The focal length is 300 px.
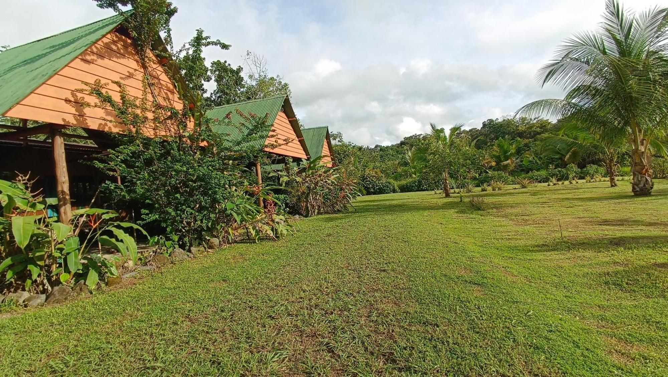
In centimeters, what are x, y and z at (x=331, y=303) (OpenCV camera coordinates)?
(-3, 125, 327)

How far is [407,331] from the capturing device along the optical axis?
261 cm

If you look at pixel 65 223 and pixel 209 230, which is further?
pixel 209 230

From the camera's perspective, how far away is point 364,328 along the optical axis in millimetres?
2707

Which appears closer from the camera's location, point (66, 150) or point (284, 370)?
point (284, 370)

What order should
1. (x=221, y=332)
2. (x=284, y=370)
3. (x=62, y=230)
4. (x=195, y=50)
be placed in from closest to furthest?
(x=284, y=370), (x=221, y=332), (x=62, y=230), (x=195, y=50)

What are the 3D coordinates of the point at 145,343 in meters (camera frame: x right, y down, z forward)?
(-1.67, 1.36, 2.65)

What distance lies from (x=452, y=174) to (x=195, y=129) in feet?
45.0

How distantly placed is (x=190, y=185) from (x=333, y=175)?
649 cm

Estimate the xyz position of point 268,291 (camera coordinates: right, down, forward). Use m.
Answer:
(-0.80, 1.27, 3.69)

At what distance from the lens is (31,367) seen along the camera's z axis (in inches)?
93.7

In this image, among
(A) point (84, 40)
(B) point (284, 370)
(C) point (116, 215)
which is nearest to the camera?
(B) point (284, 370)

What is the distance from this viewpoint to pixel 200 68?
24.1 ft

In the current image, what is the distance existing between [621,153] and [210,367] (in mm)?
23562

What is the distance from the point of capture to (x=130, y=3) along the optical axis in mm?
6090

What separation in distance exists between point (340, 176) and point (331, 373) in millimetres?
10282

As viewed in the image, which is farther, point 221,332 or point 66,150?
point 66,150

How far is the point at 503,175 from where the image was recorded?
23953 millimetres

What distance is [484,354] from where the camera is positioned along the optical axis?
7.31 feet

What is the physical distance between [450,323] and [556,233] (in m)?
4.60

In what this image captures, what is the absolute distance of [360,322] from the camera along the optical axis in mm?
2818

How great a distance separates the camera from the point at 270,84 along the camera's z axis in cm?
2723

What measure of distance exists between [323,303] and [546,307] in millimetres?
2190
